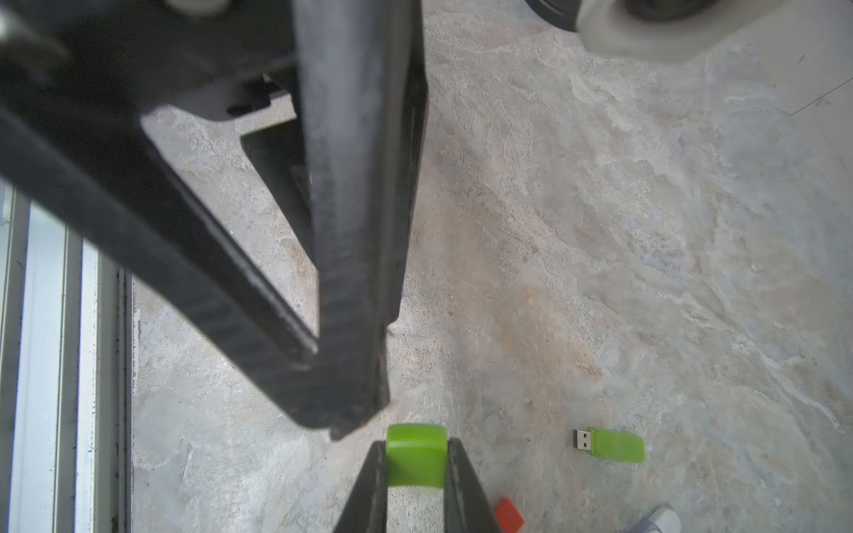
Q1. Let's figure out how wide the short green cover near (x=416, y=452) is.
A: 16.6 cm B: 1.7 cm C: 3.6 cm D: 7.7 cm
A1. B

Q2. How far into the scene is the short green cover near (x=416, y=452), counting from the camera?
A: 13.0 cm B: 20.6 cm C: 8.2 cm D: 32.6 cm
A2. C

